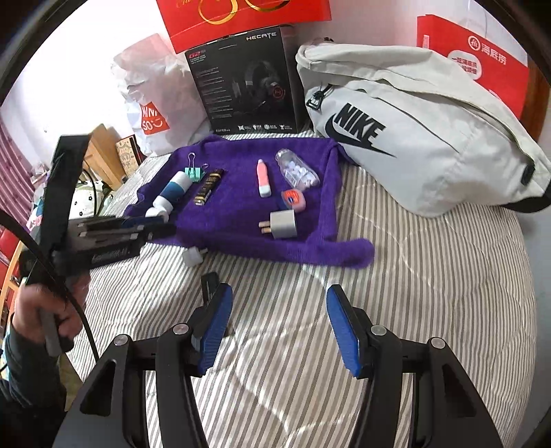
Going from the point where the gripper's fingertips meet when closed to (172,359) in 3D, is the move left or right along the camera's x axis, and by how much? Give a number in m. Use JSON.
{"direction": "left", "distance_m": 0.039}

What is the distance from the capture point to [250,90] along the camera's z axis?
33.8 cm

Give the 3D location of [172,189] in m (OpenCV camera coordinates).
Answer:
(-0.174, -0.073, 0.306)

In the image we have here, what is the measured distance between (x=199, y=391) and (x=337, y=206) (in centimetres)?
27.9

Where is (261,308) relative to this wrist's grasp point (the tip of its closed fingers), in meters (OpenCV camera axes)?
(-0.021, 0.041, 0.084)

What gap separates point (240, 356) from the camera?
0.184 meters

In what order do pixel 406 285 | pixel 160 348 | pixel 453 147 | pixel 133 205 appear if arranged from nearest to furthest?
pixel 160 348, pixel 453 147, pixel 406 285, pixel 133 205

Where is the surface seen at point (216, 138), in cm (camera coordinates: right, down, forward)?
(-12.7, -19.2, 37.7)

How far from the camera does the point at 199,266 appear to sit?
256mm

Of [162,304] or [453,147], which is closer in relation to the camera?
[453,147]

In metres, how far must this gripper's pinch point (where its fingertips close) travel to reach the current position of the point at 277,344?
0.092

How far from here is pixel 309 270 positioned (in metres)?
0.228

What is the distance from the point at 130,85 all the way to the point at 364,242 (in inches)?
18.91

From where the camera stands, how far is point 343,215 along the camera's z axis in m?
0.265

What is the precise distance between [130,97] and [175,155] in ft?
0.571

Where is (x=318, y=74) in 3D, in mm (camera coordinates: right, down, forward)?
(61, -258, 267)

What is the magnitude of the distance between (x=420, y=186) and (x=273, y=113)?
306 mm

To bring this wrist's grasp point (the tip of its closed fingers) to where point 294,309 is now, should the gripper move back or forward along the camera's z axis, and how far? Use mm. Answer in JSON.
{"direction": "forward", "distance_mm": 77}

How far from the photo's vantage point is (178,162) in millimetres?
384

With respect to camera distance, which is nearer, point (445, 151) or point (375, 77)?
point (445, 151)

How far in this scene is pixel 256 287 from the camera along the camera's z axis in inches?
8.98

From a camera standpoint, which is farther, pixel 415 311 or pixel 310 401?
pixel 415 311

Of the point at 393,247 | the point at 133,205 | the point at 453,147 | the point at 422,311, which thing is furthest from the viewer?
the point at 133,205

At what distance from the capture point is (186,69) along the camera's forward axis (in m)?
0.326

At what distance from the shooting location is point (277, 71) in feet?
0.957

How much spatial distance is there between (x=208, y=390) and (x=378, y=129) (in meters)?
0.353

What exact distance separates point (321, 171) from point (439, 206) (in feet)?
0.576
